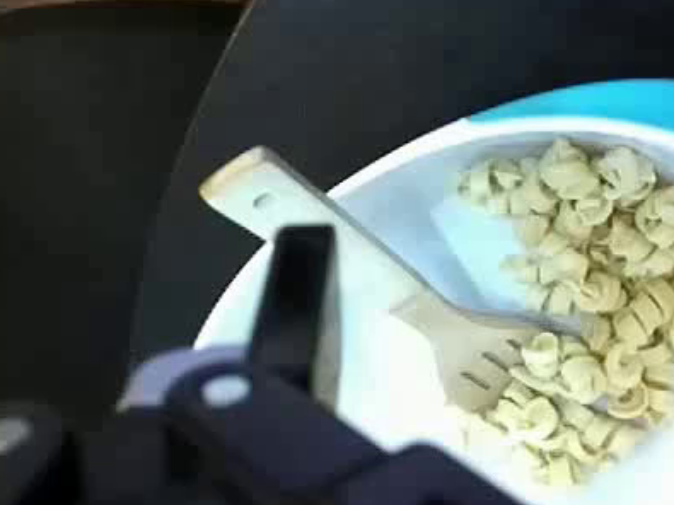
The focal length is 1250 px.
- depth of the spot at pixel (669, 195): 52.9 cm.
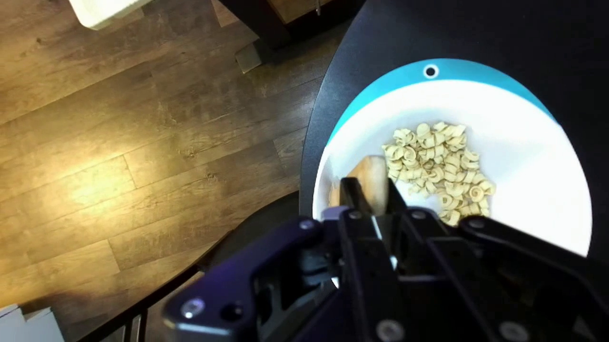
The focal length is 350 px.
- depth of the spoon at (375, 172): 15.6 cm.
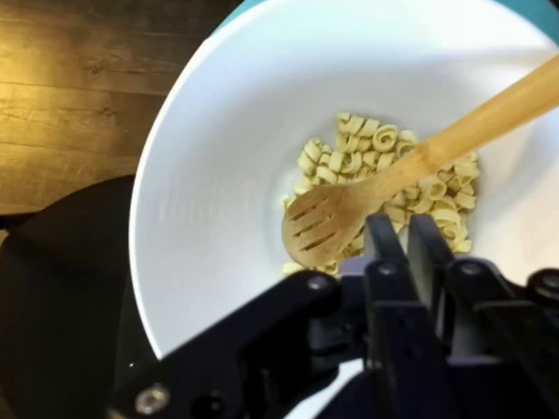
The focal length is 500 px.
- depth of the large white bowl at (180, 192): 32.8 cm.
